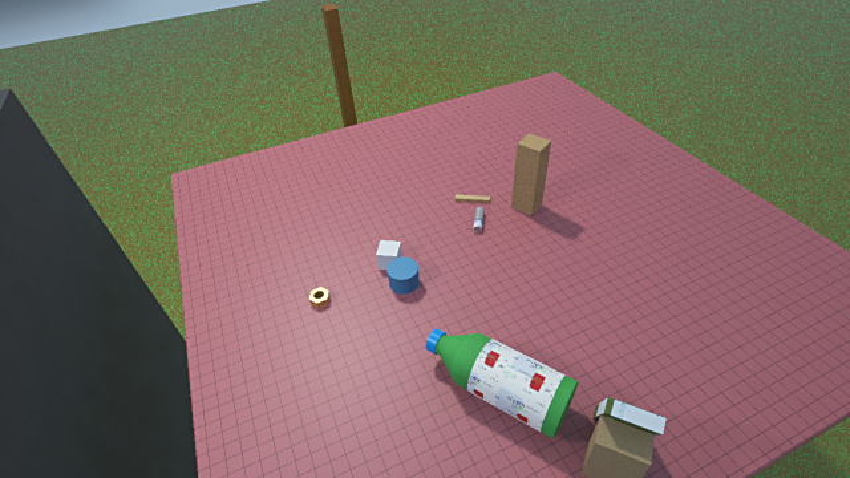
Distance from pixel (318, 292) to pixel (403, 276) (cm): 13.0
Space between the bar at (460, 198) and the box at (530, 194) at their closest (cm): 3.9
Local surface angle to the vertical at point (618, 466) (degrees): 0
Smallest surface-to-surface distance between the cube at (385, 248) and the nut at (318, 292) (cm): 8.7
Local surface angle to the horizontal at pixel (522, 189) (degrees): 90
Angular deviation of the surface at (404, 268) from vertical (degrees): 90
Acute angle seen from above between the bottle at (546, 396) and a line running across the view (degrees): 34
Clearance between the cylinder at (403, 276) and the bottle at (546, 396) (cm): 10.2
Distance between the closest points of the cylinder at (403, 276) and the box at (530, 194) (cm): 22.5
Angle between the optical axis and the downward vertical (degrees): 47
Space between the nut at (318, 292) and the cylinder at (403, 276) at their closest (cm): 8.9
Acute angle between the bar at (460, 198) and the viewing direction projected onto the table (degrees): 79
